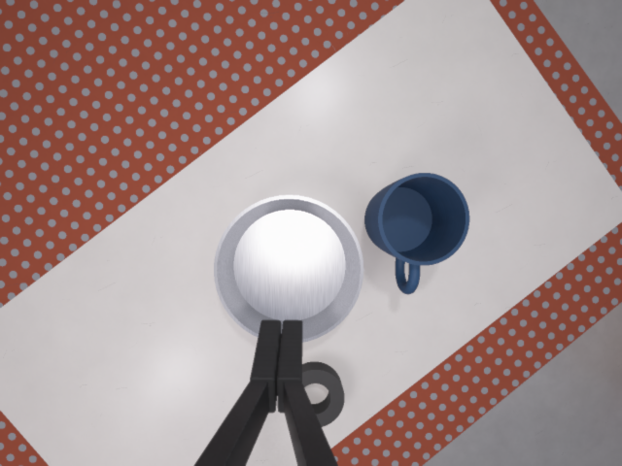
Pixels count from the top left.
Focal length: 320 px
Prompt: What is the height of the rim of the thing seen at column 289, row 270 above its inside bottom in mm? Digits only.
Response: 29

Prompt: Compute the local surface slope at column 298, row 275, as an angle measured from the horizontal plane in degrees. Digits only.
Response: 0

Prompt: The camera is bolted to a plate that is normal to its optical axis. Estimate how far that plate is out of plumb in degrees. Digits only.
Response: 87

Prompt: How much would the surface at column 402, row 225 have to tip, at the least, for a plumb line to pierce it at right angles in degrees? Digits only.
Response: 0

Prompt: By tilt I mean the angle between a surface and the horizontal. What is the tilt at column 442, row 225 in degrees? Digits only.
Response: 87

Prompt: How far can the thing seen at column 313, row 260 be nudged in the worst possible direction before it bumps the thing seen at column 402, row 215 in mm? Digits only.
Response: 15

